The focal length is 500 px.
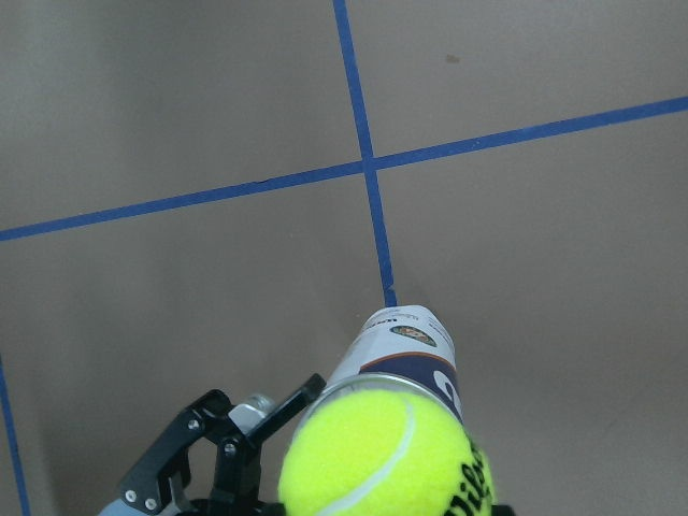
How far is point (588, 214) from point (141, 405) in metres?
0.423

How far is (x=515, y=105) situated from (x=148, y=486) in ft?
1.165

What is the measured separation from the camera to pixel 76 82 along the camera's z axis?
45.4 centimetres

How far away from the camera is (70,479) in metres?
0.485

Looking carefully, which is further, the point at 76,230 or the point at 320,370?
the point at 76,230

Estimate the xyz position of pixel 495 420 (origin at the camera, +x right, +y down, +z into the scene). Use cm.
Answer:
(12.2, 13.4, 40.2)

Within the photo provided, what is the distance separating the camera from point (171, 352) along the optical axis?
455 mm

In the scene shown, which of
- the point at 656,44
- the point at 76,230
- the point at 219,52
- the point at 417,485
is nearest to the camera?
the point at 417,485

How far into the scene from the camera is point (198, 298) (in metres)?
0.446

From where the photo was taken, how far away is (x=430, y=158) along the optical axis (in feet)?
1.305

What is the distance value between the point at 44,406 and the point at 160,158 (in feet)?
0.893

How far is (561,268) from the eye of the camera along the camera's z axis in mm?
384

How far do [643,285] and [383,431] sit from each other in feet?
1.027

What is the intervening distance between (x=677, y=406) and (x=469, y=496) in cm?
32.5

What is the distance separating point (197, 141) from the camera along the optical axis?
1.428ft

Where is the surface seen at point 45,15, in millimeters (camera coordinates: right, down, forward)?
(-275, -222, 455)

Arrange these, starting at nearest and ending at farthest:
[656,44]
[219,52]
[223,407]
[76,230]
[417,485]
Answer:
1. [417,485]
2. [223,407]
3. [656,44]
4. [219,52]
5. [76,230]

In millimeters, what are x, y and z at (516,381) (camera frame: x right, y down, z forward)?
(138, 100, 397)

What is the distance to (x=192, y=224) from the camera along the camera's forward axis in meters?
0.441

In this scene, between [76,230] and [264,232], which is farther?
[76,230]

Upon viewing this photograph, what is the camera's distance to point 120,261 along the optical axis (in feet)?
1.503

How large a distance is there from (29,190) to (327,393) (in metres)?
0.432

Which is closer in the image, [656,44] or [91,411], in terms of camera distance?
[656,44]
